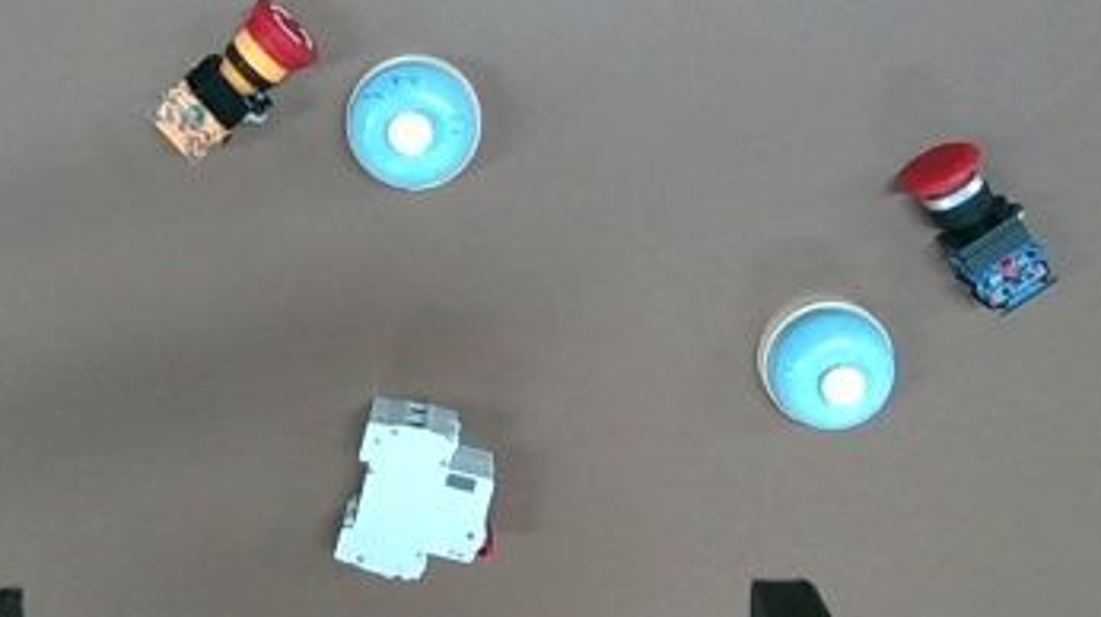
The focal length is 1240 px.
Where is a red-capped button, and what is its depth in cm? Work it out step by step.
Location: (946, 170)
Edges: (905, 186), (982, 155)
Span in the image = √((982 − 905)² + (186 − 155)²) = 83 px
Real span ≈ 3.6 cm
Depth = focal length × real span / span in the image = 1240 × 3.6 / 83 = 53.8 cm
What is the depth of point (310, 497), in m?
0.625
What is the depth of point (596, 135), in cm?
59.3
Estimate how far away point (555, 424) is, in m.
0.617
